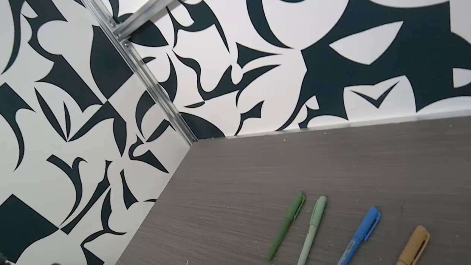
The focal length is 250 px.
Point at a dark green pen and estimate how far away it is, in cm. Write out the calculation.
Location: (299, 201)
Edge pixels: (268, 259), (303, 193)
Size in pixels = √((303 - 268)² + (259 - 193)²) = 75 px
Actual size ≈ 13.5 cm
Depth = focal length × actual size / size in pixels = 250 × 13.5 / 75 = 45.0 cm
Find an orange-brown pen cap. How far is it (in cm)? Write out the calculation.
Location: (412, 251)
Edge pixels: (405, 263), (425, 229)
Size in pixels = √((425 - 405)² + (263 - 229)²) = 39 px
Actual size ≈ 5.3 cm
Depth = focal length × actual size / size in pixels = 250 × 5.3 / 39 = 34.0 cm
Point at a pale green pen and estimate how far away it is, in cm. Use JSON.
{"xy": [316, 215], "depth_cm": 44.7}
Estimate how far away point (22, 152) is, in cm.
60.7
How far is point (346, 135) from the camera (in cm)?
54.7
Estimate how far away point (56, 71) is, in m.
0.662
